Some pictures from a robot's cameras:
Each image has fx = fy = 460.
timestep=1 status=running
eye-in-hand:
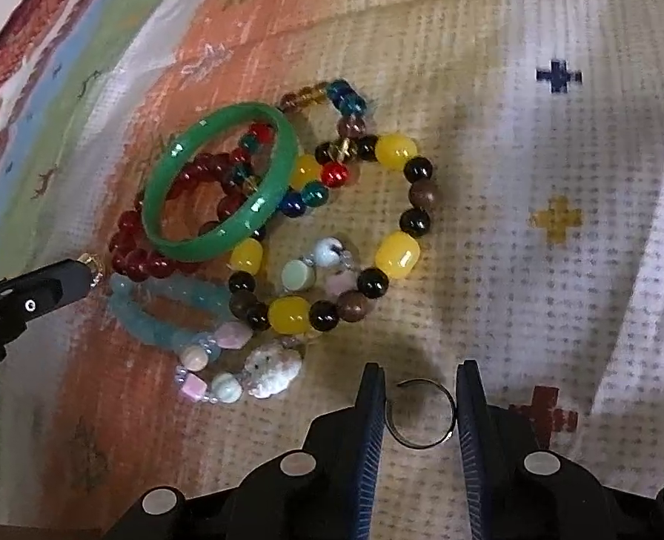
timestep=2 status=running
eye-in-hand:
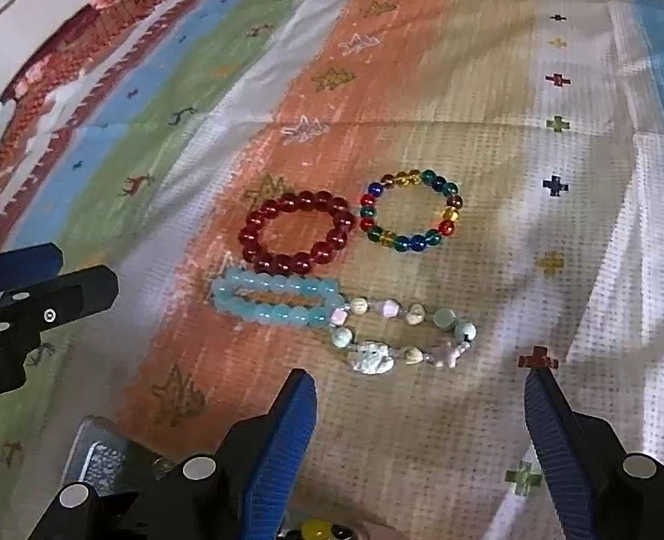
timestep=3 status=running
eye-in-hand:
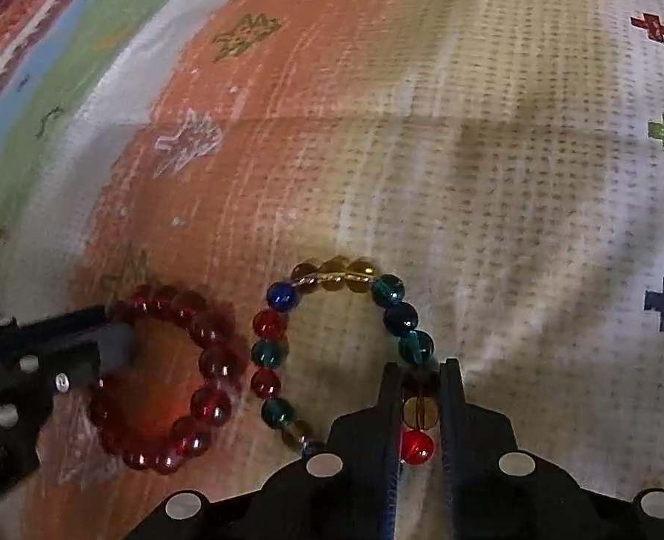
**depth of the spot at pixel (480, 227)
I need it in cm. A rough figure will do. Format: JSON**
{"estimate_cm": 13}

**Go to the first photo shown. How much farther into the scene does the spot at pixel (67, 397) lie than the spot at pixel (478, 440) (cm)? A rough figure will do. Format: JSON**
{"estimate_cm": 13}

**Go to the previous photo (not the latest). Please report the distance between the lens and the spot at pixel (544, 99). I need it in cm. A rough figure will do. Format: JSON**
{"estimate_cm": 29}

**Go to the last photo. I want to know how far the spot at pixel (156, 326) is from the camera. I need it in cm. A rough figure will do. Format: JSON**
{"estimate_cm": 16}

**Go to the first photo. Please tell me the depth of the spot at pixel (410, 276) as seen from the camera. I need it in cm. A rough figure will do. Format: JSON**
{"estimate_cm": 14}

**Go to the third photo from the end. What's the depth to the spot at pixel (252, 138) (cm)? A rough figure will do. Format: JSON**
{"estimate_cm": 19}

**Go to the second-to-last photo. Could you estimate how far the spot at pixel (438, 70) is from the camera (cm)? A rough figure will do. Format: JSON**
{"estimate_cm": 35}

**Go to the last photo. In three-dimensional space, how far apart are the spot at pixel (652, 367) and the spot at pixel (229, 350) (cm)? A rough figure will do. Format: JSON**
{"estimate_cm": 12}

